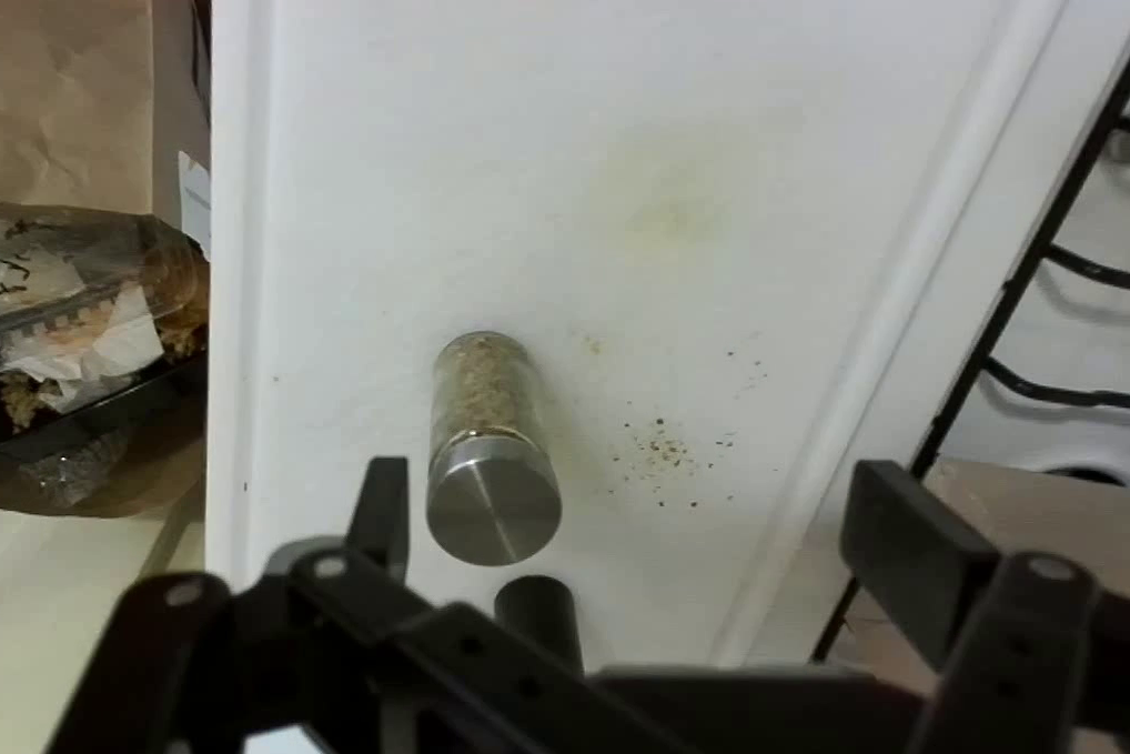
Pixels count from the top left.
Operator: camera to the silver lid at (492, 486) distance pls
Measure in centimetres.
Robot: 25.8
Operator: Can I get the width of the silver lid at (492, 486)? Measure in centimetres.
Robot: 4.3
